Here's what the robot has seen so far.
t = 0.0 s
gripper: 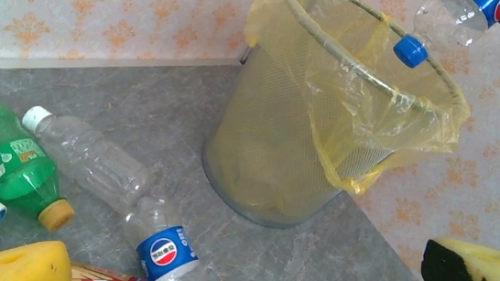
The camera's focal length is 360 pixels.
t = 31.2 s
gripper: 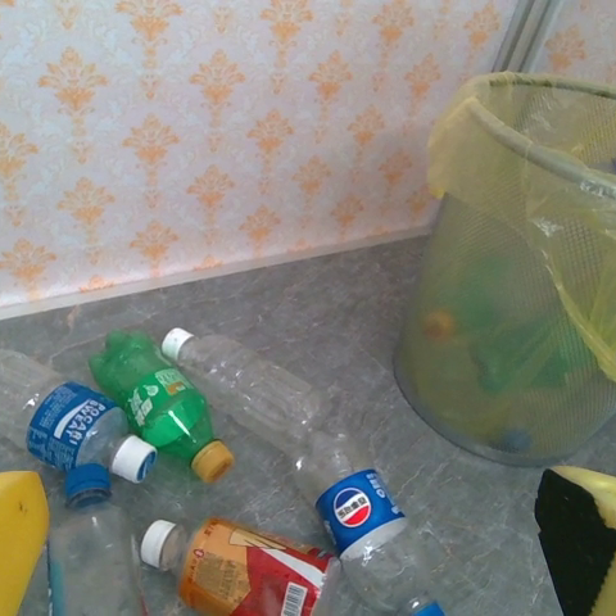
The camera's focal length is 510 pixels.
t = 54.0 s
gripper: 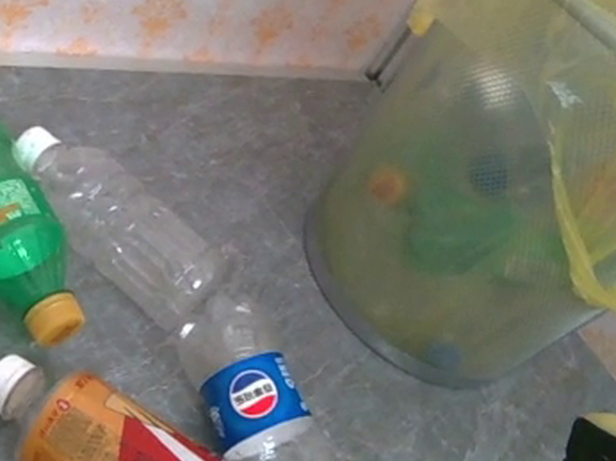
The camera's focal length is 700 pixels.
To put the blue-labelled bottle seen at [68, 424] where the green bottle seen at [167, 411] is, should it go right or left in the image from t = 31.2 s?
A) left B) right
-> B) right
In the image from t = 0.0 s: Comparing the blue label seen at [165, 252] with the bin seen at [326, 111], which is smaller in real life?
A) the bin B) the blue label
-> B) the blue label
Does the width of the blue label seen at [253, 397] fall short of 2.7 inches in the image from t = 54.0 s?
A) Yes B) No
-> A) Yes
